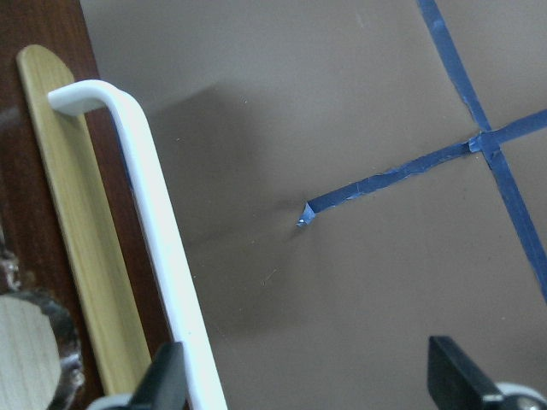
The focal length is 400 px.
How far is the point at (x=340, y=276) from where the picture was taken? Use millimeters. Number only.

267

Please tell me the depth of the point at (x=193, y=366) as seen from the camera. Use millimeters. Number only.

138

whether the point at (x=78, y=77) is farther from the viewer than the point at (x=297, y=277)
Reply YES or NO.

NO.

How much distance separates the camera from the point at (x=110, y=369)? Use millimeters. Number only.

137

Next: the point at (x=517, y=154) or the point at (x=155, y=248), which is closer to the camera?

point at (x=155, y=248)

